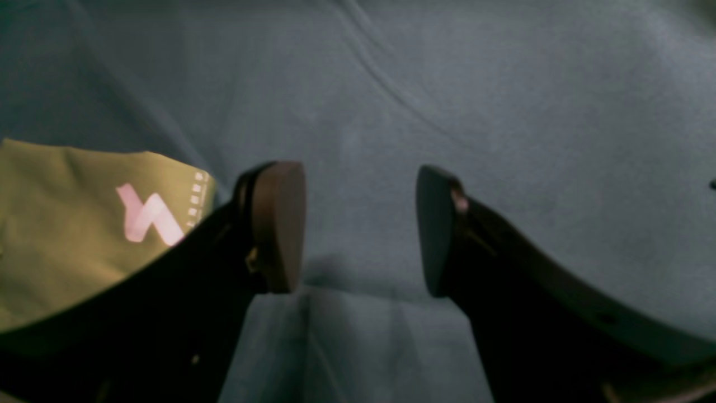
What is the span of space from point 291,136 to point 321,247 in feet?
0.227

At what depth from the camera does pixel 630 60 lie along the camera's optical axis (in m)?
0.159

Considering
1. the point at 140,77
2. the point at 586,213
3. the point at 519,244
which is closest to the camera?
the point at 519,244

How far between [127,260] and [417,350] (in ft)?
0.523

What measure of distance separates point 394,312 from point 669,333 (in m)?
0.121

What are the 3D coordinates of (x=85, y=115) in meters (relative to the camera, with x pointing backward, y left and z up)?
(-0.217, 0.195, 0.062)

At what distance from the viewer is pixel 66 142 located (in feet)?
0.705

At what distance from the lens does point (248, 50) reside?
20.5 cm

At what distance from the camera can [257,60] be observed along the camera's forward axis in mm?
202

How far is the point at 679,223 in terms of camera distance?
0.139m

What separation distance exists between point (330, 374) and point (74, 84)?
27.4 cm

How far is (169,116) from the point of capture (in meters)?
0.203

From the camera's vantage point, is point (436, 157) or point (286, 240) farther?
point (436, 157)

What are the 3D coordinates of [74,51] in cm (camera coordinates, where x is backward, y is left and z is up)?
(-23.4, 22.0, 11.7)

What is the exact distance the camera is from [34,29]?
0.248 meters

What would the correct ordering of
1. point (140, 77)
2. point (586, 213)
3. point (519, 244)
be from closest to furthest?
point (519, 244), point (586, 213), point (140, 77)

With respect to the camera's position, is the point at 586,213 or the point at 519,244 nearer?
the point at 519,244

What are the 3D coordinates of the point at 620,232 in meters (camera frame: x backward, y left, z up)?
(-0.144, -0.124, -0.015)

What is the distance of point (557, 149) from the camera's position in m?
0.156

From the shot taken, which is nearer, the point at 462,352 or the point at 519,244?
the point at 519,244

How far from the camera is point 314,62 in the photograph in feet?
0.635

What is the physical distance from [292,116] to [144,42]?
13.8 centimetres

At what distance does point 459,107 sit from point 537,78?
4.4cm
